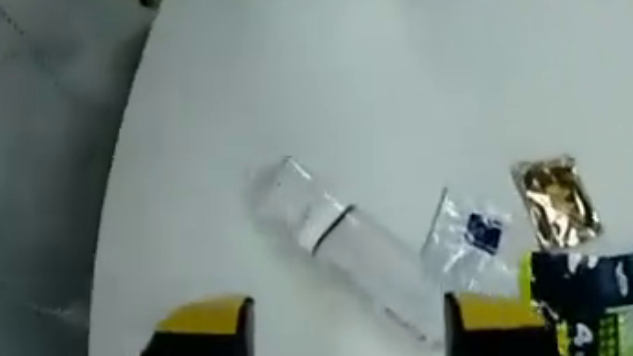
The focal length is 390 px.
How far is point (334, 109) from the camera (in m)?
0.239
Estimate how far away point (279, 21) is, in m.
0.278
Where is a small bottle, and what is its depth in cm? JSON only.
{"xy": [327, 228], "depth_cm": 16.5}
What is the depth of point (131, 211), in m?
0.174
